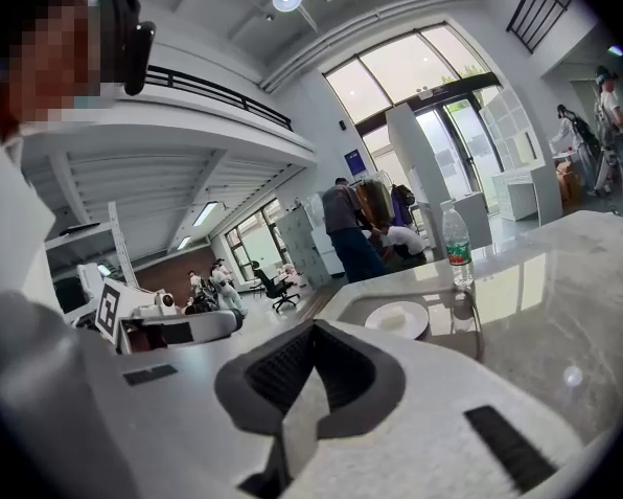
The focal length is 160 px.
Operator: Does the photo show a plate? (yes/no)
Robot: Yes.
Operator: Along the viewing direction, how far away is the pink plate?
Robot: Not in the image.
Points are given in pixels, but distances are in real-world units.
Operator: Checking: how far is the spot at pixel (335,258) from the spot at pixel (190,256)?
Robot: 4.9 metres.
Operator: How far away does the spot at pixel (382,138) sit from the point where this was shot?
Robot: 2.7 metres.
